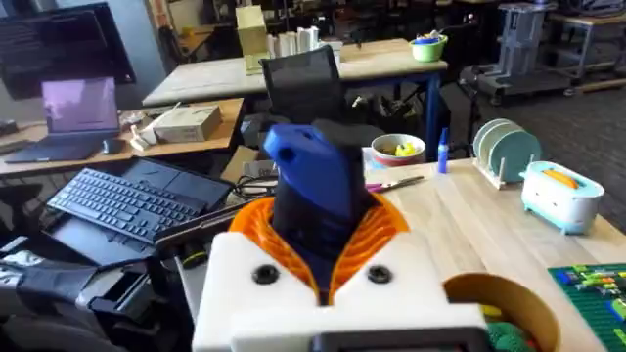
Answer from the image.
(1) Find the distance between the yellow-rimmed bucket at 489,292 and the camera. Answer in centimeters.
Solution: 50.0cm.
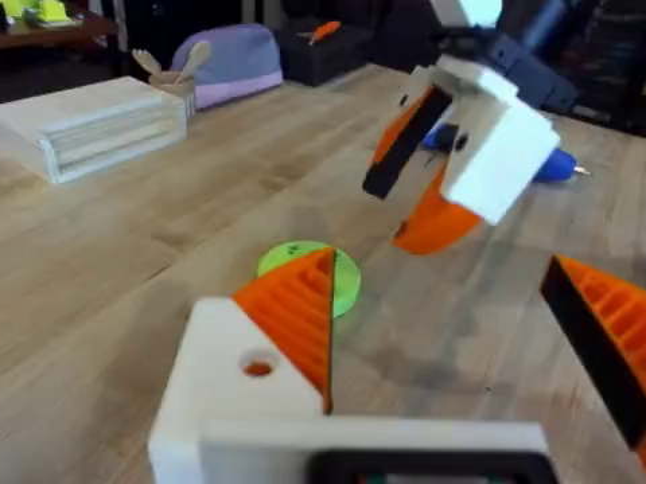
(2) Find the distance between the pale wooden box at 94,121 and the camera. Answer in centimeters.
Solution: 56.5cm.
